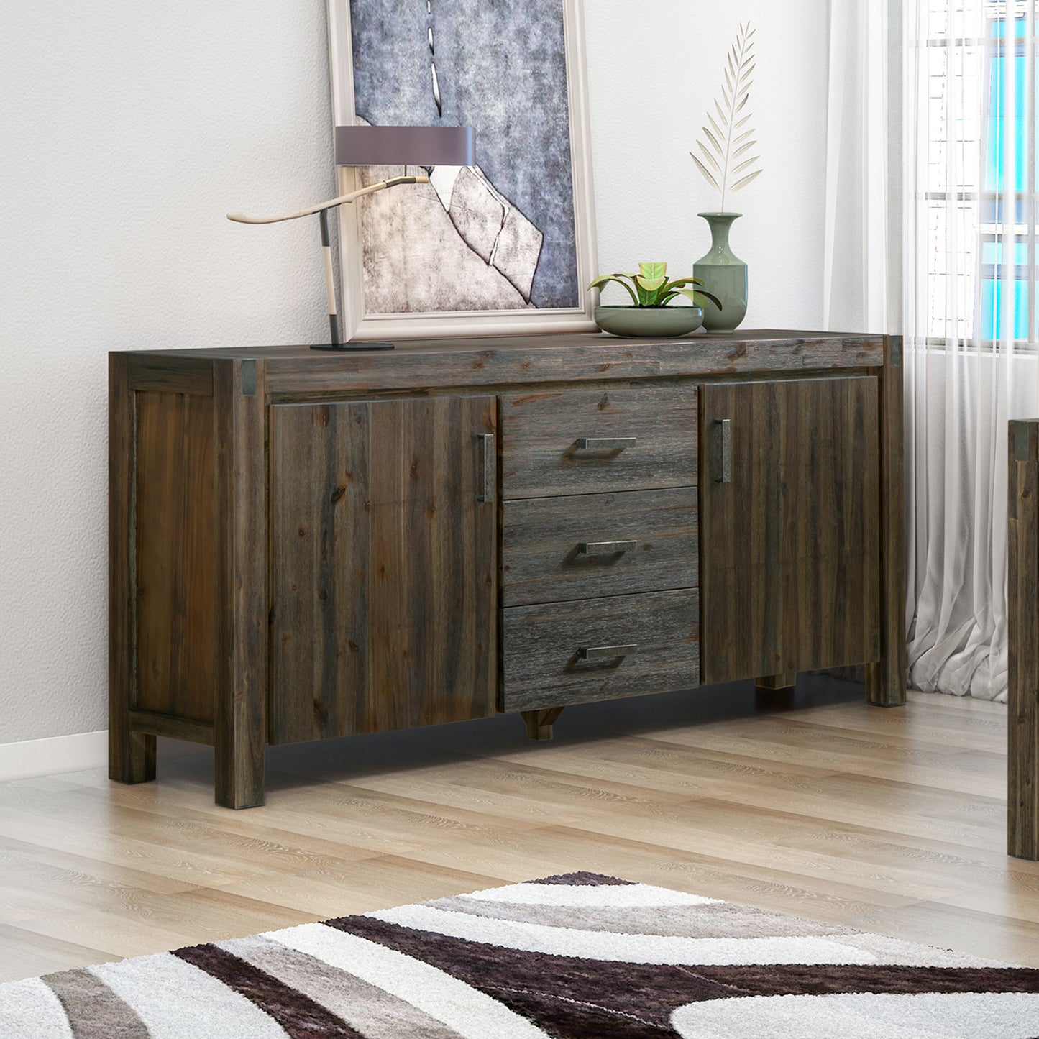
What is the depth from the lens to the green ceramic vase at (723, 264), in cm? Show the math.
Edge pixels: (718, 212), (721, 331)
True size across the view ≈ 28.7 cm
Size in pixels = sqrt((721 - 718)^2 + (331 - 212)^2) = 119 px
Focal length ≈ 2910 px
Distance = focal length * true size / size in pixels = 2910 * 28.7 / 119 = 701.8 cm
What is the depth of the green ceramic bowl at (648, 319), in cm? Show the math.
Edge pixels: (595, 320), (703, 320)
True size across the view ≈ 24.5 cm
Size in pixels = 703 - 595 = 108 px
Distance = focal length * true size / size in pixels = 2910 * 24.5 / 108 = 660.1 cm
